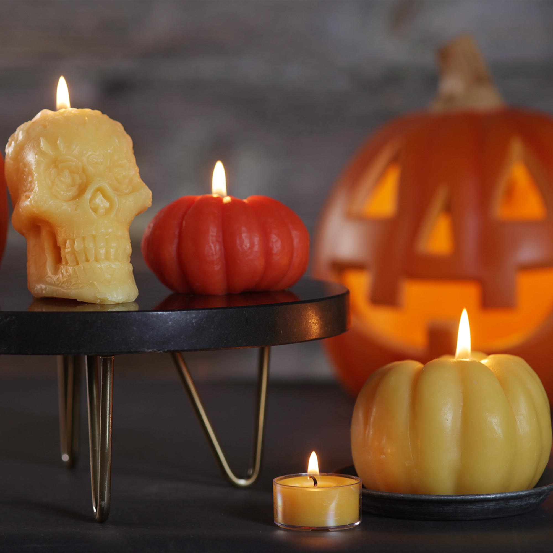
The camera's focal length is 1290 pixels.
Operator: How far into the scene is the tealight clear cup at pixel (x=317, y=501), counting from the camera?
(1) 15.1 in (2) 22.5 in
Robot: (2)
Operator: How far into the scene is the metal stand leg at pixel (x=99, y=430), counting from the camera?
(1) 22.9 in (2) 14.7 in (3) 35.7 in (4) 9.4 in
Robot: (1)
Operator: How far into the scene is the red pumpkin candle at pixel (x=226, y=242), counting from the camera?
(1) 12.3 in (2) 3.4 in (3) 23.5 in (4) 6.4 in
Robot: (3)
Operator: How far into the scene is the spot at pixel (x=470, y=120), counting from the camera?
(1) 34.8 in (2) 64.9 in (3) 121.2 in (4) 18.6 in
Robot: (1)
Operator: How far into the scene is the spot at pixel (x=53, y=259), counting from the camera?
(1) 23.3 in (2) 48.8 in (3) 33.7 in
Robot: (1)
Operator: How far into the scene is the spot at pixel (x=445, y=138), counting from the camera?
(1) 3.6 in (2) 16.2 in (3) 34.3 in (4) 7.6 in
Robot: (3)
